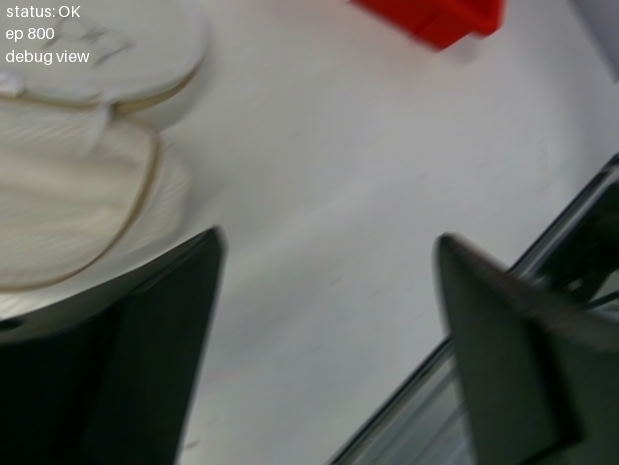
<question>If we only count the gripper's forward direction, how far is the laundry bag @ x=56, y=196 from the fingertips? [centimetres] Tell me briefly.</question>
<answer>About 11.7 cm, forward only.</answer>
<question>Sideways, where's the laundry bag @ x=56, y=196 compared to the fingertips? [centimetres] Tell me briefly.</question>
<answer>Estimate: 20.3 cm left.</answer>
